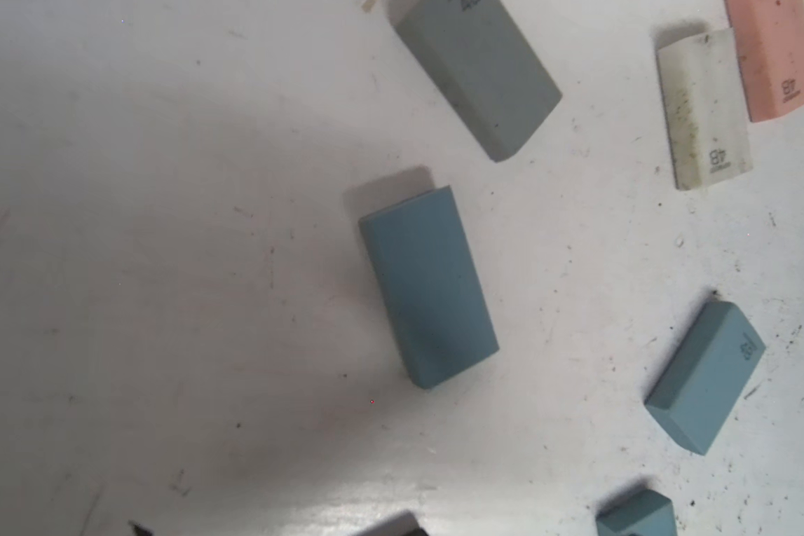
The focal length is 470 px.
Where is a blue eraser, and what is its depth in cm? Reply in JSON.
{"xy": [713, 363], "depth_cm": 15.8}
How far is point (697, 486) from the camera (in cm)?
17.3
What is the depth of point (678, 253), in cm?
16.3
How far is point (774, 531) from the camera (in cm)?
19.0
